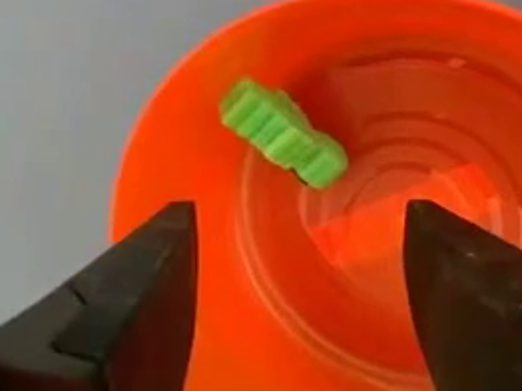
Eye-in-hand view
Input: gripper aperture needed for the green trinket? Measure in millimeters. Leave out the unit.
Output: 14
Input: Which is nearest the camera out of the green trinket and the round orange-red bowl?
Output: green trinket
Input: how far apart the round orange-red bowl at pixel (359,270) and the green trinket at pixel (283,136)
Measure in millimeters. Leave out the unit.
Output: 49
